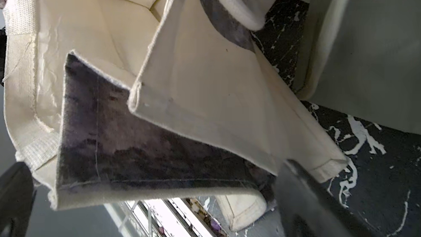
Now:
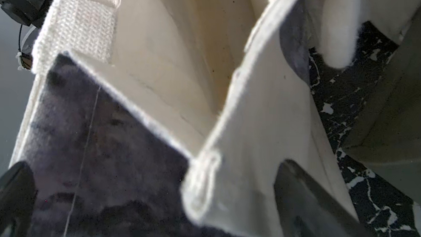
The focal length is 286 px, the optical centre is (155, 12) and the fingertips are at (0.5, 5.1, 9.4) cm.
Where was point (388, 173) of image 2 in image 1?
[325, 100]
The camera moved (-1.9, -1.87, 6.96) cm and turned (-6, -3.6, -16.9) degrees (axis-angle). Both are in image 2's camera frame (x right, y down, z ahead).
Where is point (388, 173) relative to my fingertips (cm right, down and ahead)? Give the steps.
Same point in image 1: (325, 100)
Lens distortion: small
Without the rotation = (325, 100) rotated by (6, 3.6, 16.9) degrees = (314, 119)
Disparity in x = 314 - 388 = -74 px
Pixels from centre = 314 - 155 = 159 px
Depth = (focal length * move right - pixels from centre * move ahead) / disparity = (286 * (-1.9) - 159 * 6.96) / (-74) = (-543.4 - 1106.64) / (-74) = -1650.04 / (-74) = 22.3 cm
Right of the camera: about 18.3 cm
Down from the camera: about 11.8 cm
From the fingertips = (right, down, depth) - fingertips = (18.3, 11.8, 22.3) - (0.5, 5.1, 9.4) = (17.8, 6.7, 12.9) cm
Would closing now pinch that exact spot? no
